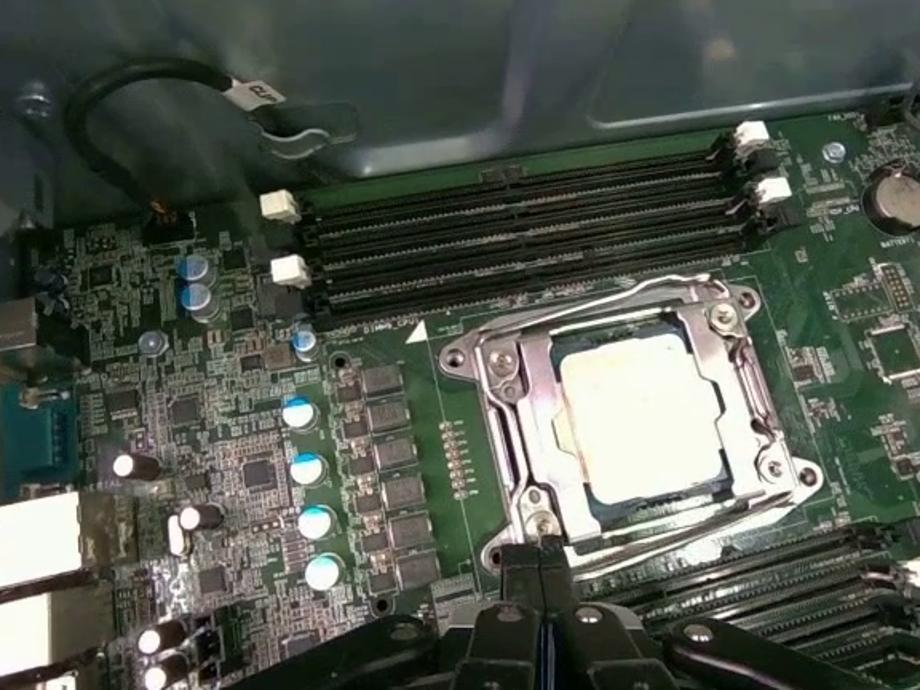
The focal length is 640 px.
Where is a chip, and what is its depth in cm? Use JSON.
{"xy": [380, 380], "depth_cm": 17.3}
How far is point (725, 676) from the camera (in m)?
0.098
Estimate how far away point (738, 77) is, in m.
0.197
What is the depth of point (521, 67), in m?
0.171
